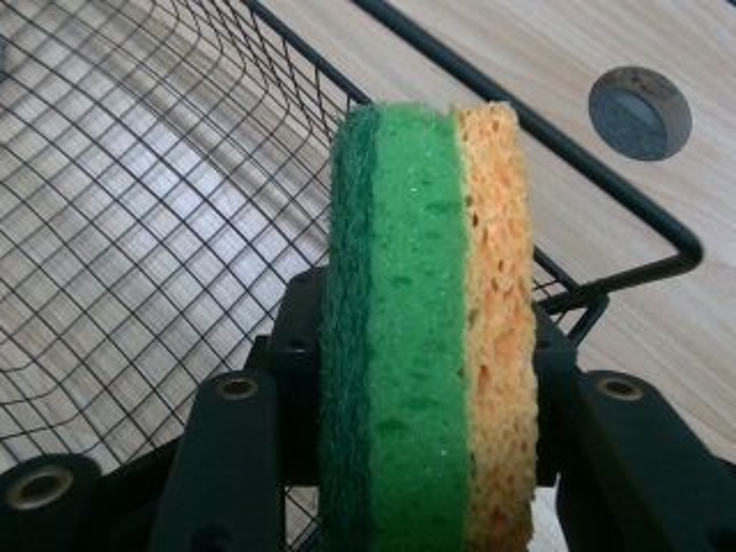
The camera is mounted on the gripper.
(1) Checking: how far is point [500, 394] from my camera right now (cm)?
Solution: Estimated at 6.3 centimeters.
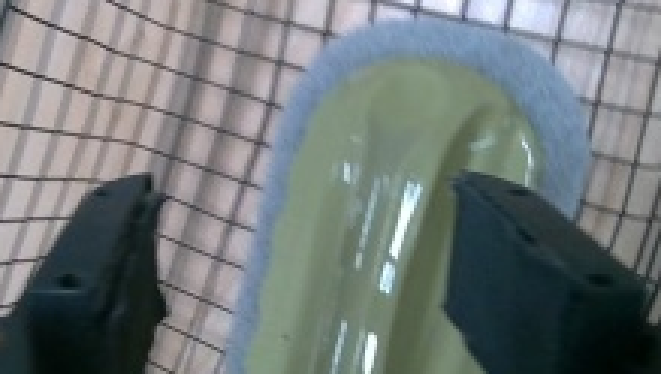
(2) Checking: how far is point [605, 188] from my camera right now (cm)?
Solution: Estimated at 18.0 centimeters.
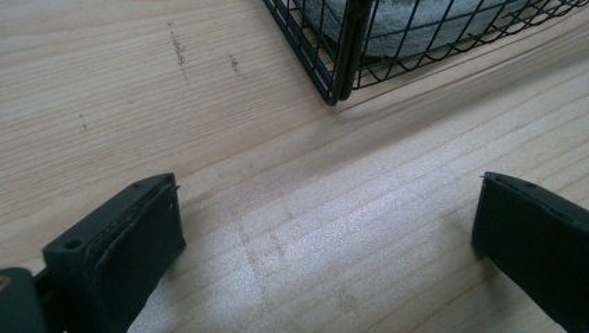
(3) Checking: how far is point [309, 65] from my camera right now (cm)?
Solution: Estimated at 12.5 centimeters.
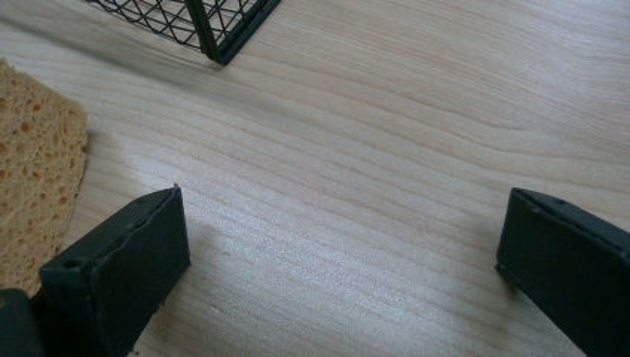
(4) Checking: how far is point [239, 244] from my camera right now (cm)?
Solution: Estimated at 9.8 centimeters.
